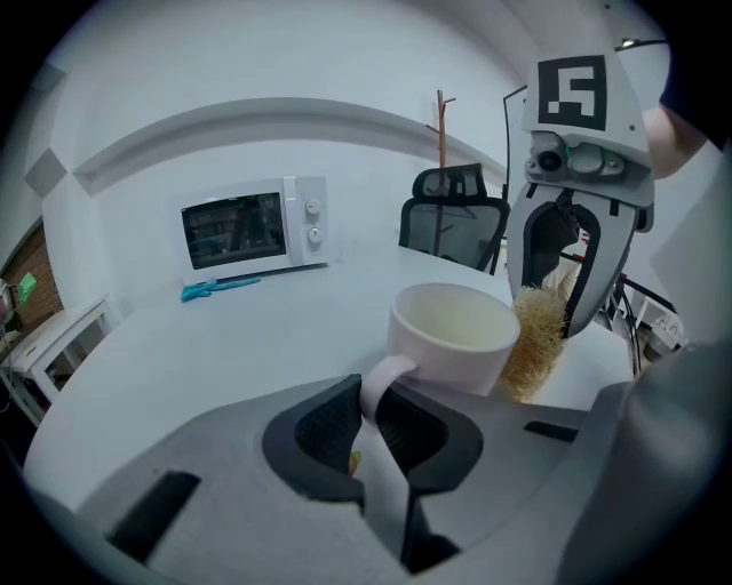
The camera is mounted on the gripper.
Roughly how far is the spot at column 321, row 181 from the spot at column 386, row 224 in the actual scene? 0.663 m.
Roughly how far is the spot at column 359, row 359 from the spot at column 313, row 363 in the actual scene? 0.052 m.
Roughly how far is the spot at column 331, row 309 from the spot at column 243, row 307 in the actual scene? 0.174 m.
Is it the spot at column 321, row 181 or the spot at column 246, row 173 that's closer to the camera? The spot at column 321, row 181.
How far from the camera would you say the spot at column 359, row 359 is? 0.187 m.
